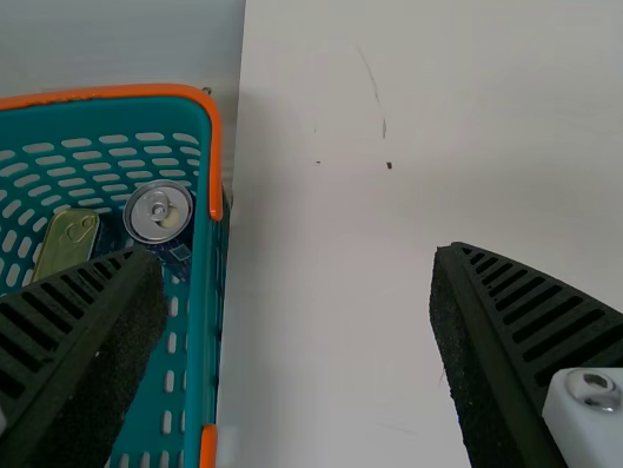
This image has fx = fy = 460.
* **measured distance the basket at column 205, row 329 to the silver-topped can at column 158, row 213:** 4.7 inches
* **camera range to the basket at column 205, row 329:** 10.9 inches
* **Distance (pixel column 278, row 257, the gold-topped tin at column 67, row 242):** 10.0 inches
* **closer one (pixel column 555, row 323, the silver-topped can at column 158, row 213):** Pixel column 555, row 323
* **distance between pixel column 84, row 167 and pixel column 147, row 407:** 9.3 inches
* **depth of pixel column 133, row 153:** 16.7 inches
